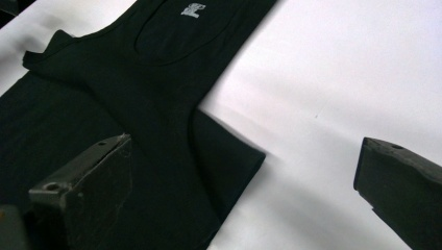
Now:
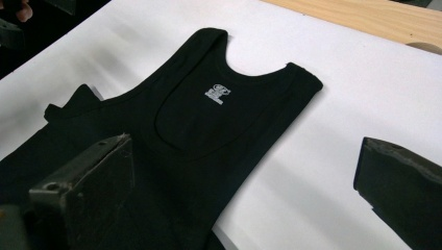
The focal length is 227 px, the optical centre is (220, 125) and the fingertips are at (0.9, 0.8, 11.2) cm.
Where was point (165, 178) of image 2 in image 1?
[148, 82]
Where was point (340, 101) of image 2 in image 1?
out of view
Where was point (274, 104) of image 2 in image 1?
[248, 4]
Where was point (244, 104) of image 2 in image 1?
[219, 12]
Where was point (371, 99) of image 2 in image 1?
out of view
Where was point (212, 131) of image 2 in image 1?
[190, 39]
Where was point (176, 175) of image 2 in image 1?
[159, 77]
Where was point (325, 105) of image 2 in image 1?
out of view
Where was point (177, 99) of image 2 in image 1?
[155, 23]
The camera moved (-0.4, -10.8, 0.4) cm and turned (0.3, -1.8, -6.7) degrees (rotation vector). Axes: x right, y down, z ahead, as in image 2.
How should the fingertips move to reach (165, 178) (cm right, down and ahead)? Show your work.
Same point in image 1: (148, 82)
Lens distortion: small
With the camera's turn undone = (148, 82) rotated by (-0.3, 1.8, 6.7) degrees = (161, 76)
Parallax in y = 76 − 178 = -102 px
Pixels from centre = 76 − 125 = -49 px
Depth = (focal length × move down − pixels from centre × move ahead) / parallax = (227 × (-10.8) − (-49) × 0.4) / (-102) = (-2451.6 − (-19.6)) / (-102) = -2432 / (-102) = 23.8 cm
Right of the camera = (x − centre x) × depth / focal length = (165 − 220) × 23.8 / 227 = -5.8 cm
Down from the camera = (y − centre y) × depth / focal length = (178 − 125) × 23.8 / 227 = 5.6 cm
From the fingertips = (right, down, depth) − fingertips = (-5.8, 5.6, 23.8) − (0.9, 0.8, 11.2) = (-6.7, 4.8, 12.6) cm
Between the fingers? no
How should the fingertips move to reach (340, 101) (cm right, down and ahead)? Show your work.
Same point in image 1: out of view, so can't triangulate
Depth ≈ 23.8 cm
Right of the camera = (x − centre x) × depth / focal length = (340 − 220) × 23.8 / 227 = 12.6 cm
Down from the camera = (y − centre y) × depth / focal length = (101 − 125) × 23.8 / 227 = -2.5 cm
From the fingertips = (right, down, depth) − fingertips = (12.6, -2.5, 23.8) − (0.9, 0.8, 11.2) = (11.7, -3.3, 12.6) cm
Between the fingers? no
